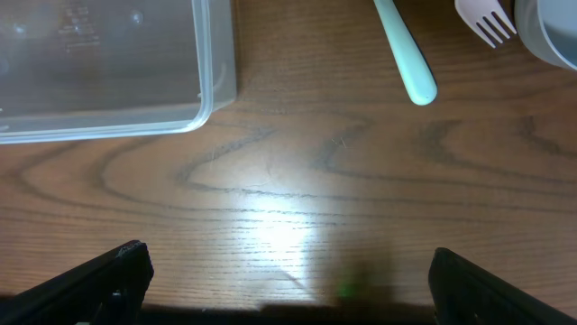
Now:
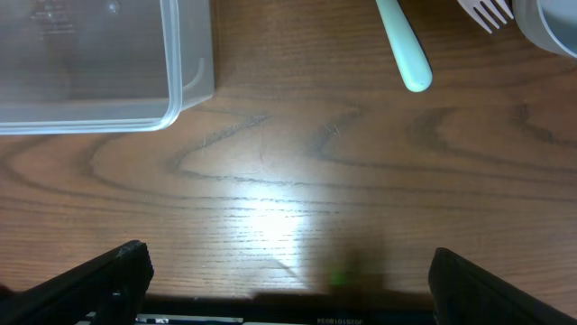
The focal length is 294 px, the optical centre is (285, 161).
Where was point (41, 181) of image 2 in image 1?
[54, 193]
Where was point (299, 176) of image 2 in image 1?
[306, 188]
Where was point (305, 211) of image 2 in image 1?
[312, 223]
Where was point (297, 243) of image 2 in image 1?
[305, 254]
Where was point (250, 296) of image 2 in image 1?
[257, 308]
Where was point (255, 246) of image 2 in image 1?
[263, 257]
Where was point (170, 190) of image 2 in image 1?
[179, 202]
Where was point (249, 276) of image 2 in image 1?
[256, 288]
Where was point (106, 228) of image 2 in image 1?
[116, 240]
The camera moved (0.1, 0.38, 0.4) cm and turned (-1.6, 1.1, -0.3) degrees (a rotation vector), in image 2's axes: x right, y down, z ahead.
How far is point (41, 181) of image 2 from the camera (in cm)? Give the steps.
Match in image 1: (54, 193)
Lens distortion: small
With the camera's turn undone = (54, 193) rotated by (1.6, -1.1, 0.3) degrees = (45, 184)
Disparity in x = 45 - 41 = 4 px, too small to triangulate
Depth: about 30.6 cm
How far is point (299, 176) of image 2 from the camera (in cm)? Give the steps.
Match in image 1: (306, 188)
Lens distortion: small
With the camera's turn undone = (306, 188) rotated by (1.6, -1.1, 0.3) degrees = (300, 180)
Disparity in y = 180 - 176 = 4 px, too small to triangulate
Depth: about 27.4 cm
